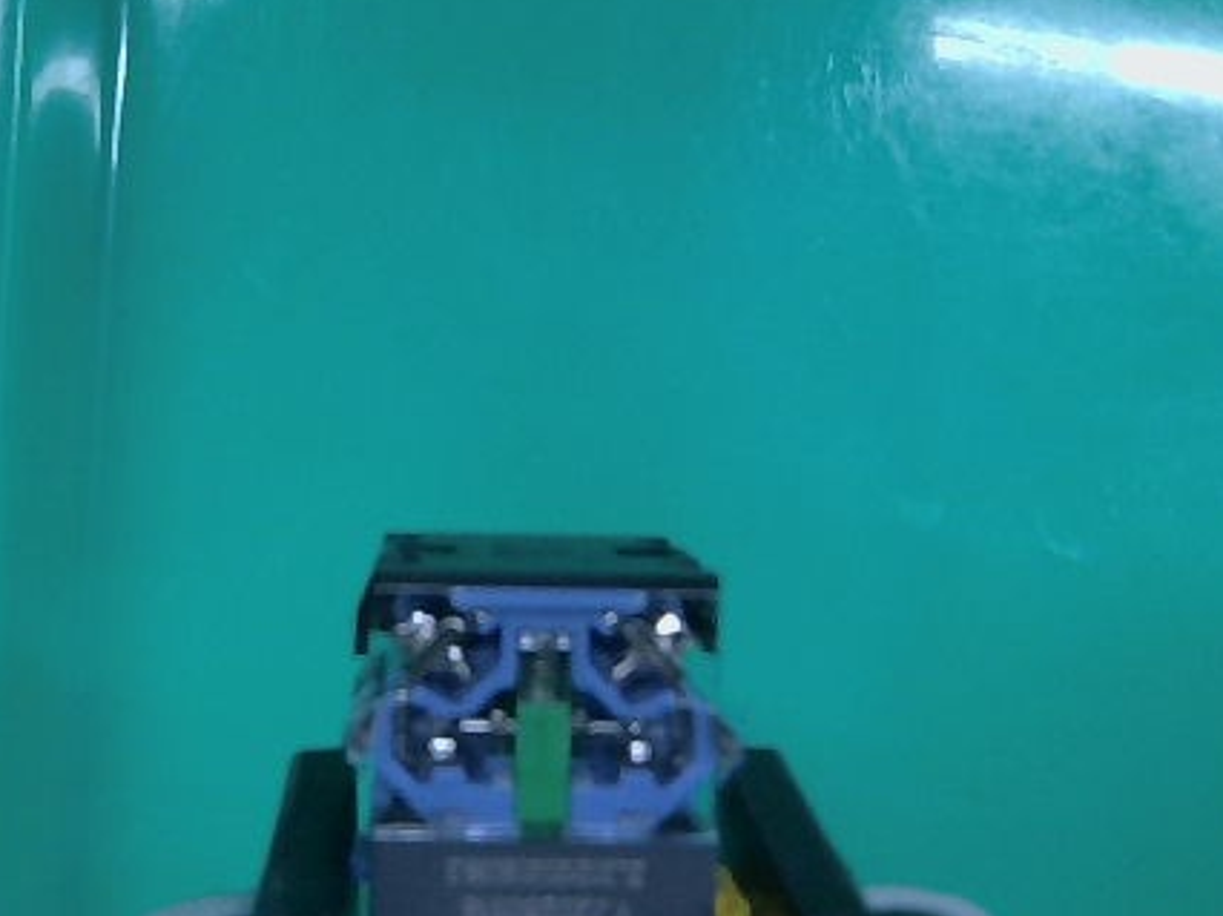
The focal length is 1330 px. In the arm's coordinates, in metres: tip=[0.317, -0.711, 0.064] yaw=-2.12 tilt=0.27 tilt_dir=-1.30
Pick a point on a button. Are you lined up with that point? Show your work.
Button: pixel (535, 776)
Where the gripper would land: (540, 837)
Gap right in the picture ≈ -0.007 m
Gap up in the picture ≈ 0.014 m
Picture right, in the arm's axes = (cos(yaw), sin(yaw)) = (cos(-2.12), sin(-2.12)) = (-0.522, -0.853)
Picture up, in the arm's axes = (-sin(yaw), cos(yaw)) = (0.853, -0.522)
Move = gap right × picture right + gap up × picture up = -0.007 × (-0.522, -0.853) + 0.014 × (0.853, -0.522) = (0.016, -0.001) m
Goal = tip + move = (0.317, -0.711) + (0.016, -0.001) = (0.333, -0.712) m
Distance to move = √(0.016² + (-0.001)²) = 0.016 m
Lined up (within 0.02 m)? 0.016 < 0.02, so yes
